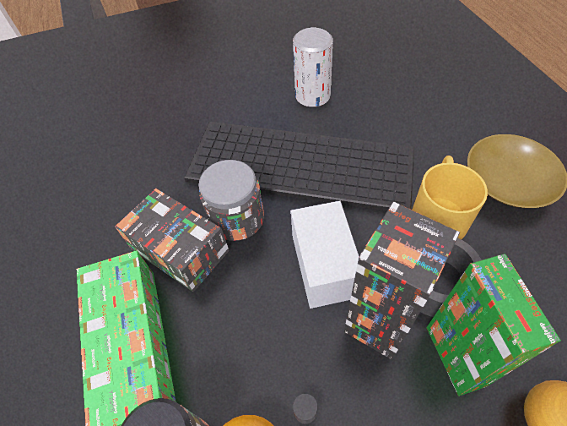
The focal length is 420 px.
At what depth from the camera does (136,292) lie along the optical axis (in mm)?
503

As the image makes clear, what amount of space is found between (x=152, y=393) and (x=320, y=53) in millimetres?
538

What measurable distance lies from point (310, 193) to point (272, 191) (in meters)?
0.06

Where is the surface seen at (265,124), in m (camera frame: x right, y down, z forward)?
(-0.032, -0.158, 0.747)

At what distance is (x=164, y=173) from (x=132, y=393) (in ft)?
1.19

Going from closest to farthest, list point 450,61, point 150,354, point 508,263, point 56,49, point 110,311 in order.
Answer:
1. point 508,263
2. point 150,354
3. point 110,311
4. point 450,61
5. point 56,49

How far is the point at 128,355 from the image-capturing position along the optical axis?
0.46 metres

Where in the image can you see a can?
[312, 66]

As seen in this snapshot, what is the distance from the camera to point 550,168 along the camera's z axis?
2.079 ft

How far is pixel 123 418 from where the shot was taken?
42.6 centimetres

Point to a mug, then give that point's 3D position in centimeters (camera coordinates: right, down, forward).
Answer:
[451, 195], at (25.4, -2.6, 61.6)

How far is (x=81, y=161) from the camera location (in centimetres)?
72.0

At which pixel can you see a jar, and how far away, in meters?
(232, 199), 0.539 meters

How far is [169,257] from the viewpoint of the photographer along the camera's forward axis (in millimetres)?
532

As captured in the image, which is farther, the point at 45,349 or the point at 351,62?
the point at 351,62

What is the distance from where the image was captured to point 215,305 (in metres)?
0.56

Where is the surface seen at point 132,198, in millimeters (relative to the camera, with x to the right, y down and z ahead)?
(-238, -24, 670)

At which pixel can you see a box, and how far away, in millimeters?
[488,325], 371 millimeters

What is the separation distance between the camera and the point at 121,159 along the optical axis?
71.8 cm

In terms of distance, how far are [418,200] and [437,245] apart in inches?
8.64

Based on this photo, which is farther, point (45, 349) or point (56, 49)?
point (56, 49)
